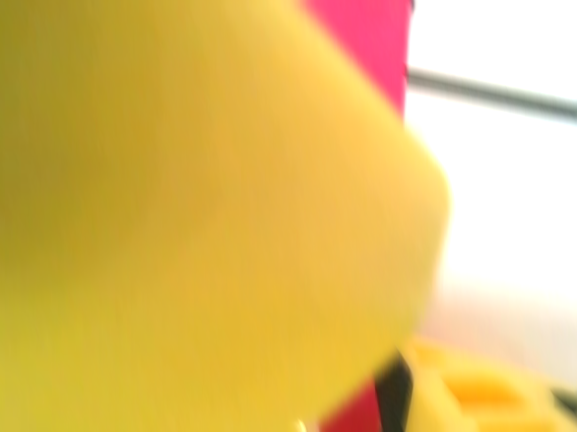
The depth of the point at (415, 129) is 11.4 centimetres.
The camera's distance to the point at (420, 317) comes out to 10.1 centimetres.
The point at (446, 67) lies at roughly 11.3 centimetres from the camera.
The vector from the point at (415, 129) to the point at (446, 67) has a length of 2.0 centimetres.
